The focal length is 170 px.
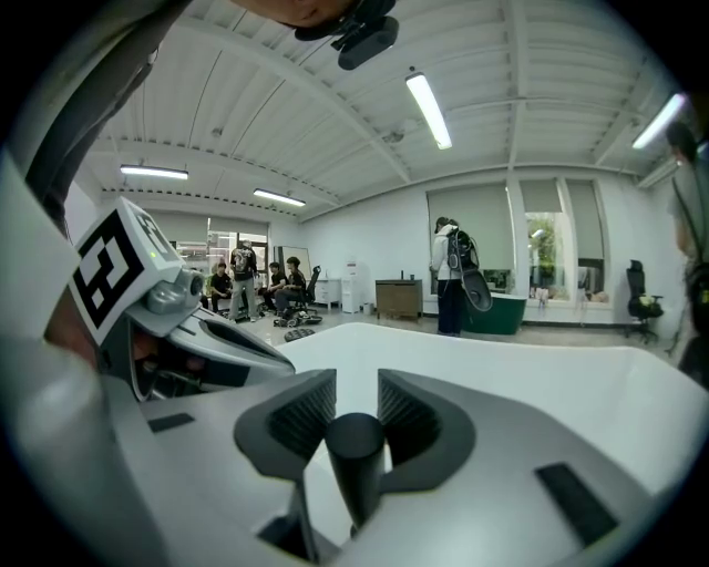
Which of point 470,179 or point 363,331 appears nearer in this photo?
point 363,331

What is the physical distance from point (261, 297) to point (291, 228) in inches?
87.48

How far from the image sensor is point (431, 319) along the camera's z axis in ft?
9.43

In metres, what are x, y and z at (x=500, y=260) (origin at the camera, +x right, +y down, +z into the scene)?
(2.544, -0.445, 2.410)

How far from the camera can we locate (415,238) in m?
3.17

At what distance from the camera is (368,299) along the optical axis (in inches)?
151.87

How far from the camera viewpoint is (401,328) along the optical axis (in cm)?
253.1

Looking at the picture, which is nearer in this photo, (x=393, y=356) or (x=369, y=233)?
(x=393, y=356)

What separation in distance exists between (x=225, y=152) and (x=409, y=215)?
3.46 meters

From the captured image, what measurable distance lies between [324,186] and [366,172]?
1.01 metres

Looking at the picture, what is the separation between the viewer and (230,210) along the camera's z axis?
348.7 cm

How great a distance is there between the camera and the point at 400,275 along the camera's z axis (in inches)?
134.00

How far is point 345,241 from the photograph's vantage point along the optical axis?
4.10 m

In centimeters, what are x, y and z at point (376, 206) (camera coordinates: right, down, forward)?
(45.3, -179.4, 355.8)

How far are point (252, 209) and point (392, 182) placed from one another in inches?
143.17

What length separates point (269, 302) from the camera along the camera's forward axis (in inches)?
149.24

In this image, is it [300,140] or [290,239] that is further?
[290,239]
